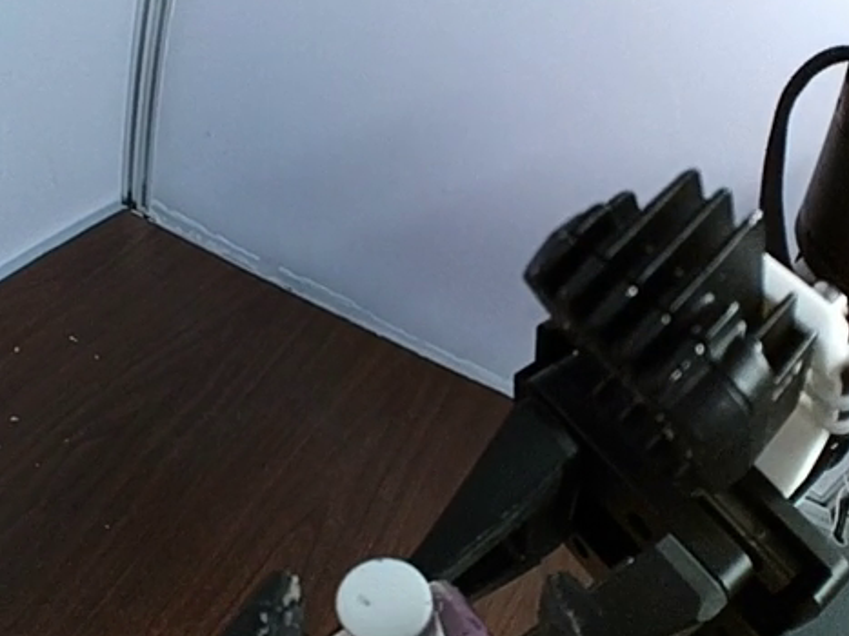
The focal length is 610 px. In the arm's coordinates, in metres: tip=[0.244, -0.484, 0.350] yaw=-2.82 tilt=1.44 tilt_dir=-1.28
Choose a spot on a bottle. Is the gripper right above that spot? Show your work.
Bottle: at (409, 635)
Where the gripper would land: (422, 603)
Error right in the image: about -0.002 m
Error up in the image: about -0.007 m
Image right, in the arm's axes = (cos(yaw), sin(yaw)) = (cos(-2.82), sin(-2.82)) = (-0.949, -0.316)
Image up, in the arm's axes = (-sin(yaw), cos(yaw)) = (0.316, -0.949)
Move = error right * image right + error up * image up = -0.002 * (-0.949, -0.316) + (-0.007) * (0.316, -0.949) = (0.000, 0.007) m
New position = tip + move = (0.244, -0.484) + (0.000, 0.007) = (0.244, -0.477) m
Length of the move = sqrt(0.000^2 + 0.007^2) = 0.007 m
Lined up (within 0.02 m)? 0.007 < 0.02, so yes
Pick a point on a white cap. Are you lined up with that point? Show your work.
White cap: at (386, 607)
Where the gripper would land: (422, 603)
Error right in the image: about -0.006 m
Error up in the image: about -0.002 m
Image right, in the arm's axes = (cos(yaw), sin(yaw)) = (cos(-2.82), sin(-2.82)) = (-0.949, -0.316)
Image up, in the arm's axes = (-sin(yaw), cos(yaw)) = (0.316, -0.949)
Move = error right * image right + error up * image up = -0.006 * (-0.949, -0.316) + (-0.002) * (0.316, -0.949) = (0.005, 0.004) m
New position = tip + move = (0.244, -0.484) + (0.005, 0.004) = (0.249, -0.480) m
Length of the move = sqrt(0.005^2 + 0.004^2) = 0.006 m
Lined up (within 0.02 m)? 0.006 < 0.02, so yes
